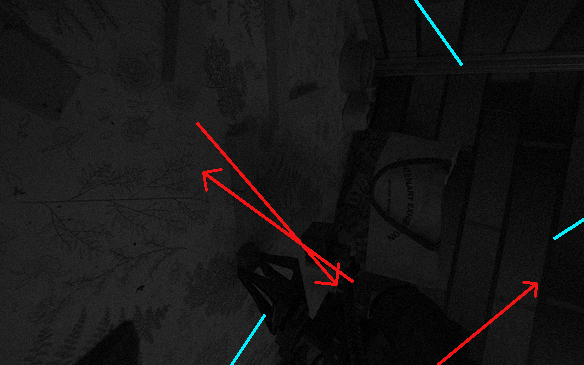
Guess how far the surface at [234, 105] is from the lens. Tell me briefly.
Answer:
Its depth is about 28.2 centimeters.
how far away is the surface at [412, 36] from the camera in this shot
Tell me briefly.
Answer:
I'd estimate 72.0 centimeters.
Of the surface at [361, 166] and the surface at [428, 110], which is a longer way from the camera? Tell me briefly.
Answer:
The surface at [428, 110] lies farther out.
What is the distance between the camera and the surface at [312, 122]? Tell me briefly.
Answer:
It's about 47.7 centimeters away.
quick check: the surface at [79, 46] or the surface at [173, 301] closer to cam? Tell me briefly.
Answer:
Looks like the surface at [79, 46].
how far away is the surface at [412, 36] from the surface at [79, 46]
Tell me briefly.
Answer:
Estimated: 76.9 centimeters.
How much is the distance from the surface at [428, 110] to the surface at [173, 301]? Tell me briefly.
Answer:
Close to 80.2 centimeters.
